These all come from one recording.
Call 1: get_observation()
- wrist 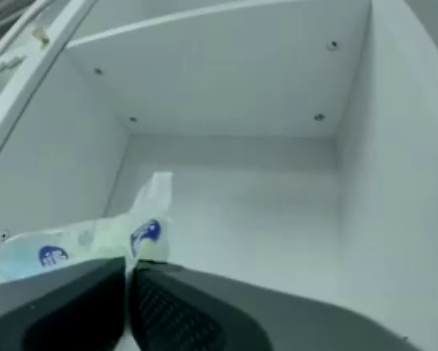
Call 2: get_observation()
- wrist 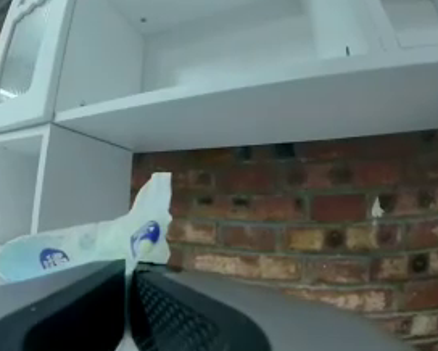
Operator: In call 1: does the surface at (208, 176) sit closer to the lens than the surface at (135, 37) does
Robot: Nope
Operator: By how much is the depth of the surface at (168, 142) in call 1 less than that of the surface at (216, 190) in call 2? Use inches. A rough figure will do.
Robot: 3 inches
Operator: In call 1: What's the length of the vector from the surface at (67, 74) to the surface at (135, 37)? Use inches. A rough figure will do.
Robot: 5 inches
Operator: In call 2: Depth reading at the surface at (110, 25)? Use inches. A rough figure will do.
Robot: 16 inches
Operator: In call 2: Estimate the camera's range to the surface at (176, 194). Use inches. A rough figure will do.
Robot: 22 inches
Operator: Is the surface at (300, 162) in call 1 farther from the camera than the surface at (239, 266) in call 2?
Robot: Nope
